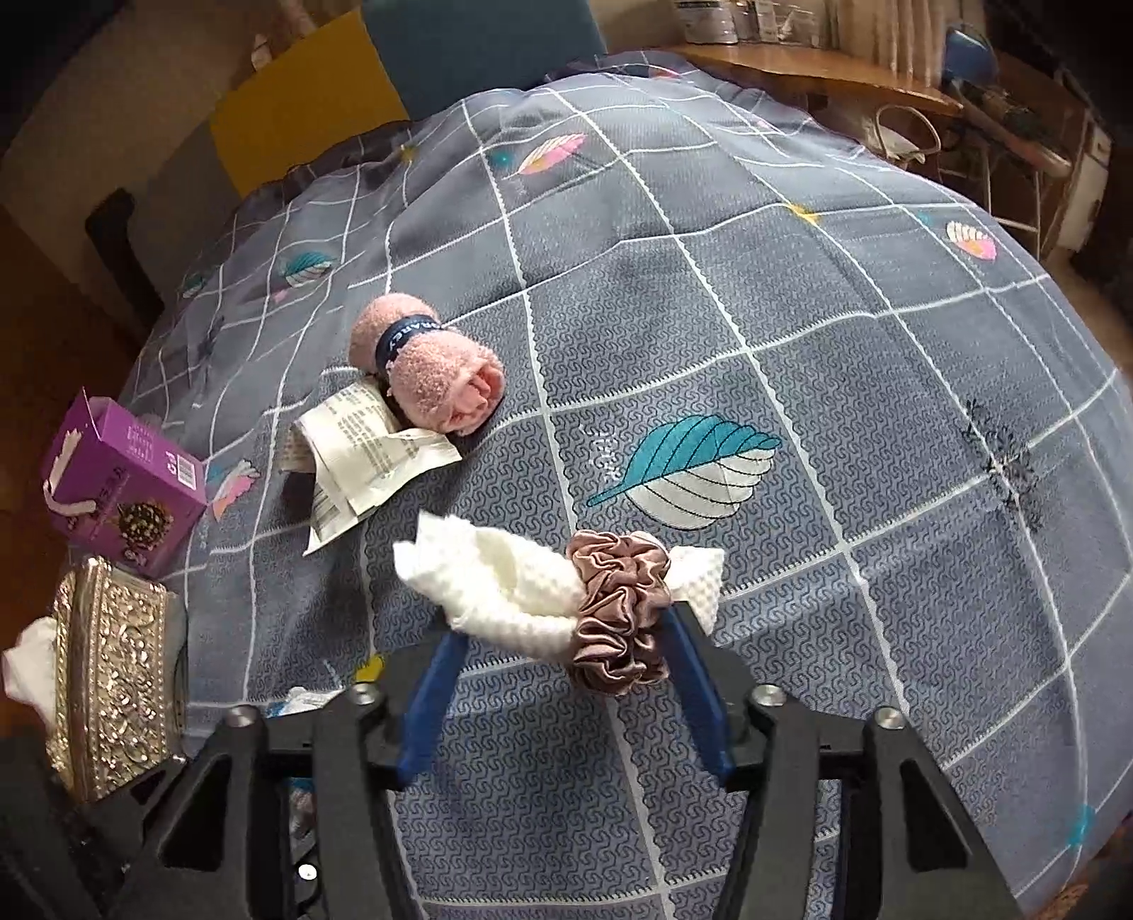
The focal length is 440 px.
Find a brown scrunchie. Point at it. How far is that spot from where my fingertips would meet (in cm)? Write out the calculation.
Where the fingertips would meet: at (566, 614), depth ≈ 12.9 cm
Brown scrunchie: at (615, 653), depth ≈ 11.1 cm
Forward = object depth - fingertip depth = 11.1 - 12.9 = -1.8 cm
Right of the fingertips ≈ 1.3 cm
Down from the fingertips ≈ 0.6 cm
Straight-line distance = √(forward² + right² + down²) = √((-1.8)² + 1.3² + 0.6²) = 2.3 cm
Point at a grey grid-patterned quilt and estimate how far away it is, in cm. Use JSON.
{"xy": [666, 253], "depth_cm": 23.2}
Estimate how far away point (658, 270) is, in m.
0.228
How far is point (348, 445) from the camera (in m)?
0.182
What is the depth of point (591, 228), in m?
0.256
